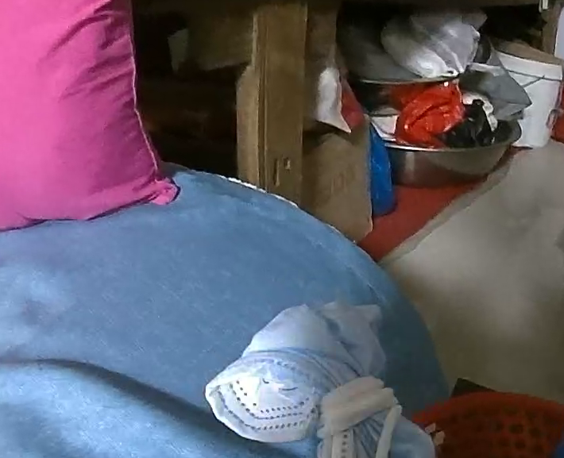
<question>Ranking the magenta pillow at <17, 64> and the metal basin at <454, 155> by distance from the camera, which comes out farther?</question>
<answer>The metal basin</answer>
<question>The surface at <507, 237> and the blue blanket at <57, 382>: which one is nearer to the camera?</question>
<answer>The blue blanket at <57, 382></answer>
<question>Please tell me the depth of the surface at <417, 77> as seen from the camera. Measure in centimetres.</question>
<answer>About 118.7 centimetres</answer>
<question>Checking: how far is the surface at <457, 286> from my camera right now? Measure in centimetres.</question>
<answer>About 101.2 centimetres</answer>
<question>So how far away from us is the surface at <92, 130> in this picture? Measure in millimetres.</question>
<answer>About 413 millimetres</answer>
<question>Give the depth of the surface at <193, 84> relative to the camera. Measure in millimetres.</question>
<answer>About 884 millimetres</answer>
